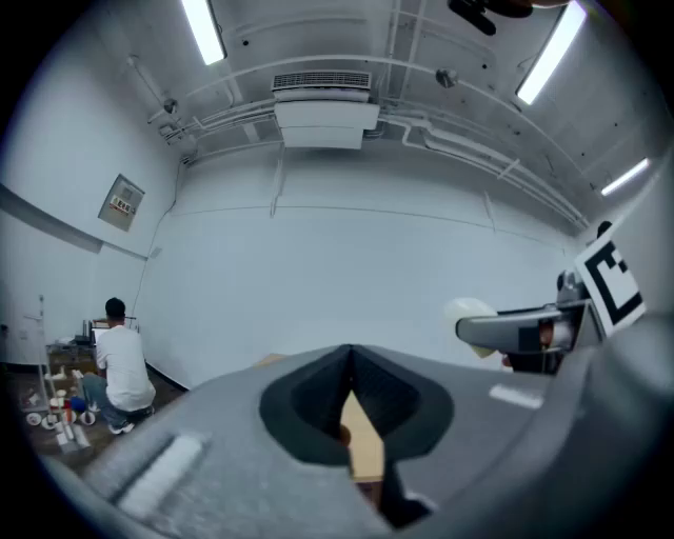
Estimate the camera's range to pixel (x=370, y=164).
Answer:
approx. 1567 millimetres
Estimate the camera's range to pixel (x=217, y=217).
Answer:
approx. 1367 millimetres
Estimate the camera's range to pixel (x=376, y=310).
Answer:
approx. 1212 millimetres
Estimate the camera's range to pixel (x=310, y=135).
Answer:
approx. 1233 millimetres
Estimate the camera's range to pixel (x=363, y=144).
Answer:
approx. 1635 millimetres
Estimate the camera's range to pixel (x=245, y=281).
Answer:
approx. 1235 millimetres
